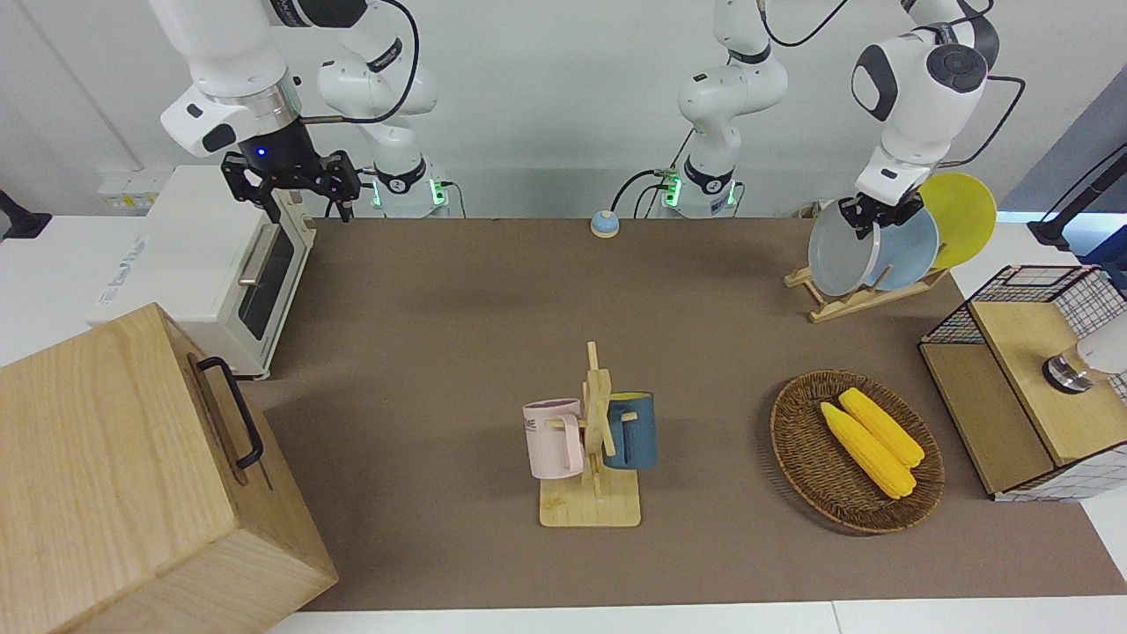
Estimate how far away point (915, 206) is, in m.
0.881
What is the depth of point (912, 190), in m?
0.813
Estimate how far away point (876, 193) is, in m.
0.770
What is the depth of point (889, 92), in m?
0.717
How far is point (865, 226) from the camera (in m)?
0.923
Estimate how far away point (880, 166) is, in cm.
77.2
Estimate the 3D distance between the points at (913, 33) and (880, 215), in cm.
28.8
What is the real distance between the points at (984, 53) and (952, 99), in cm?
13.3
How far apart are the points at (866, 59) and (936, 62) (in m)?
0.101
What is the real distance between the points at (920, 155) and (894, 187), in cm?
4.9
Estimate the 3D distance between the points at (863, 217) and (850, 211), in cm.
4.5
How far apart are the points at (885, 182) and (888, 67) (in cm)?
15.1
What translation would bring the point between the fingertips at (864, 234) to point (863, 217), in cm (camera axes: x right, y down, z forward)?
-2.5, -2.2, -4.2
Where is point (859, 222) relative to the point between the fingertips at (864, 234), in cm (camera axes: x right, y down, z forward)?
-3.2, -1.4, -4.4
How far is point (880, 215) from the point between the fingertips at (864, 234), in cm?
6.2
